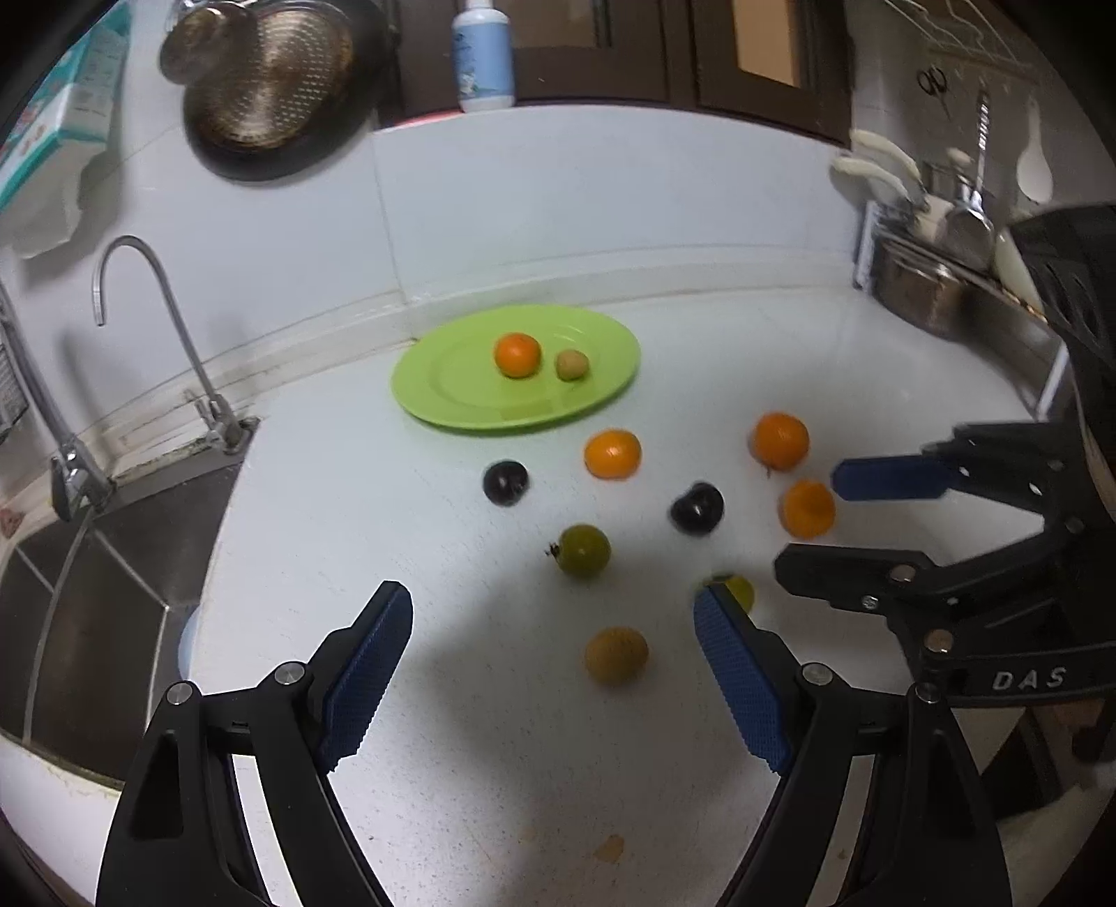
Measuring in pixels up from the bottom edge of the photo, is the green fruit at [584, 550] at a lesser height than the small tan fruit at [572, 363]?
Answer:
yes
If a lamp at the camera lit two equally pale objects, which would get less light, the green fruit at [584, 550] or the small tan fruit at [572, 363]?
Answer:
the small tan fruit
